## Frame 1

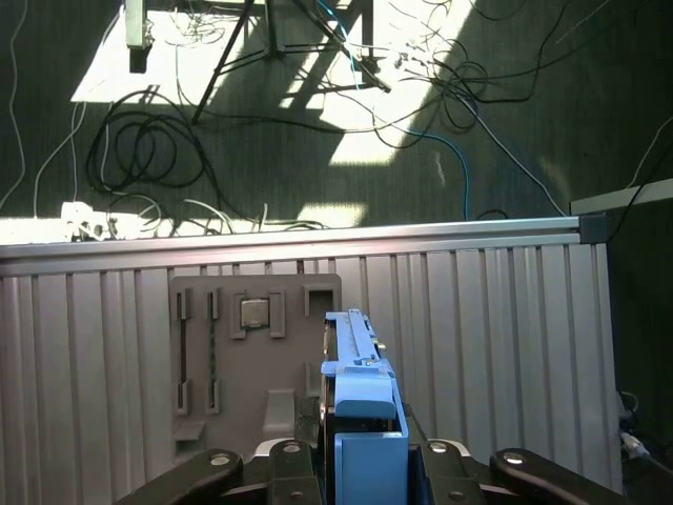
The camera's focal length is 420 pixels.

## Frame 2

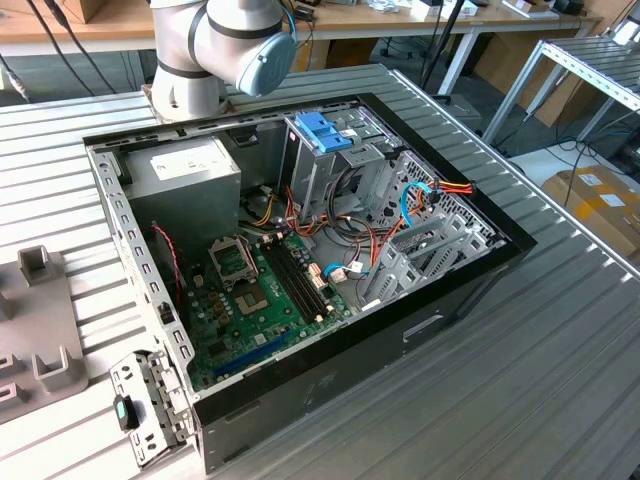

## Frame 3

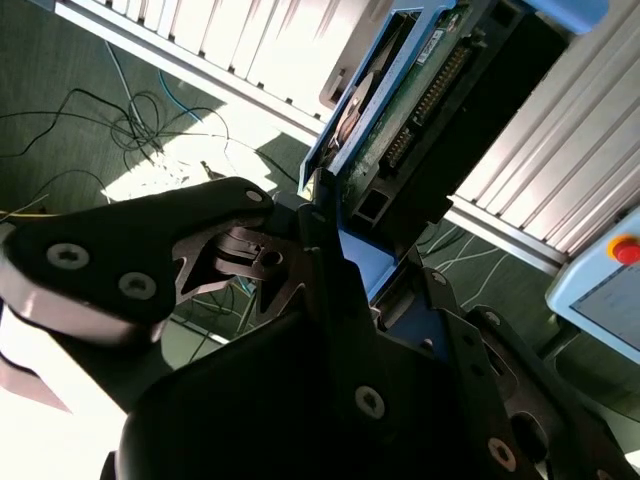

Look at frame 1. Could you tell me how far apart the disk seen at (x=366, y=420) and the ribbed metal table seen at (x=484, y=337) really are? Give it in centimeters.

Around 47.1 centimeters

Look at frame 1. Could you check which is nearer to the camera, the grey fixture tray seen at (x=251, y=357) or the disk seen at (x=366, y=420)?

The disk

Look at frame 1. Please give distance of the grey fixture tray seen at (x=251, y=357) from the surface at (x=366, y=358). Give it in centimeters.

Around 39.0 centimeters

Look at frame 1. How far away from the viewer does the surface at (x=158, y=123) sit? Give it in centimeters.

Around 134.0 centimeters

